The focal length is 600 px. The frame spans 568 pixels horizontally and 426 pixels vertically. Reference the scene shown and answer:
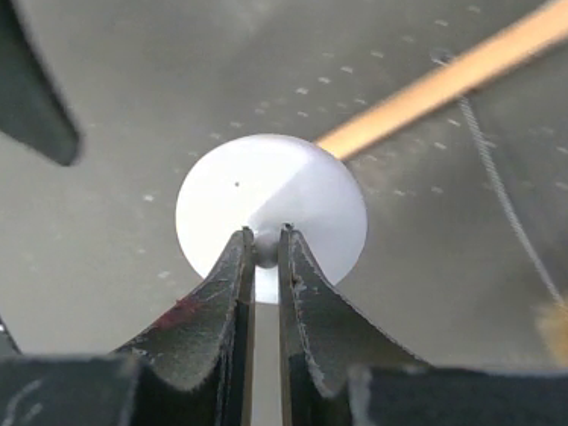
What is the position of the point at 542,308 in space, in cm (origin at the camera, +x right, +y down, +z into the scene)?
(10.6, 3.9, 24.6)

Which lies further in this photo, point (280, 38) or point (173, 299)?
point (173, 299)

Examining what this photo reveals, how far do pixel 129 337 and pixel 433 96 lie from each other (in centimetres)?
20.6

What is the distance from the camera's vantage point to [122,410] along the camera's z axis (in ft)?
0.107

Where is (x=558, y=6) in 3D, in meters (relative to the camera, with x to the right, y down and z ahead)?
(0.104, -0.078, 0.218)

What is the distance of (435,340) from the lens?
265mm

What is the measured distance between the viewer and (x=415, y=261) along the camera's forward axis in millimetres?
265

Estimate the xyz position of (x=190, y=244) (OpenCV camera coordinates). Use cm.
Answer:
(-2.5, 0.8, 16.3)

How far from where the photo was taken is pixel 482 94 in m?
0.247

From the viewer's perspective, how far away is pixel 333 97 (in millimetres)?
272

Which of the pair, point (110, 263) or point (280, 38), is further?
point (110, 263)

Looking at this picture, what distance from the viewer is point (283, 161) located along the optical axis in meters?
0.149

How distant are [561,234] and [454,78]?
76mm

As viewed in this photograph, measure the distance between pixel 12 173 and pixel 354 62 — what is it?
21.8cm

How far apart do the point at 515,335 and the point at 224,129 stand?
0.163m

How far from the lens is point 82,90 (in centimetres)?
32.9

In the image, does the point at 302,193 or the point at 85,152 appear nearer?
the point at 302,193

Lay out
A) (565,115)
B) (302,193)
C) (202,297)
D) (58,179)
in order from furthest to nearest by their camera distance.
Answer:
(58,179) → (565,115) → (302,193) → (202,297)

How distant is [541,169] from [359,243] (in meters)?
0.121

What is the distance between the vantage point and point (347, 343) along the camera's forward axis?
0.082 metres

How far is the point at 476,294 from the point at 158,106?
182 millimetres

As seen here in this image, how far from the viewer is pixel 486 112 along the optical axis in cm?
24.7

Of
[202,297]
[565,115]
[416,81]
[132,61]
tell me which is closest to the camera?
[202,297]
